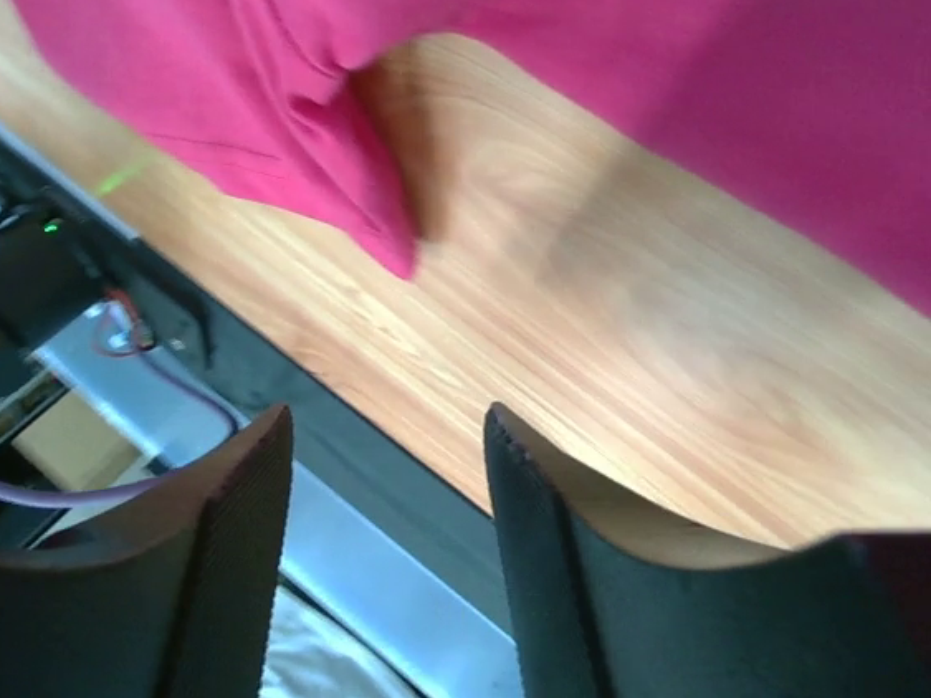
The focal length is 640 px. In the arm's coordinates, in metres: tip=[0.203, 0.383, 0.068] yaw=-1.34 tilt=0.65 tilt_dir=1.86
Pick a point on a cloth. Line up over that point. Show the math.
Cloth: at (759, 58)
Where the gripper would land: (506, 282)
Error right in the picture ≈ 0.037 m
Error up in the picture ≈ 0.078 m
Picture right, in the arm's axes = (cos(yaw), sin(yaw)) = (cos(-1.34), sin(-1.34)) = (0.229, -0.973)
Picture up, in the arm's axes = (-sin(yaw), cos(yaw)) = (0.973, 0.229)
Move = error right × picture right + error up × picture up = 0.037 × (0.229, -0.973) + 0.078 × (0.973, 0.229) = (0.084, -0.018) m
Goal = tip + move = (0.203, 0.383) + (0.084, -0.018) = (0.287, 0.365) m
Length of the move = √(0.084² + (-0.018)²) = 0.086 m
Lined up already (within 0.02 m)? 0.086 ≥ 0.02, so no
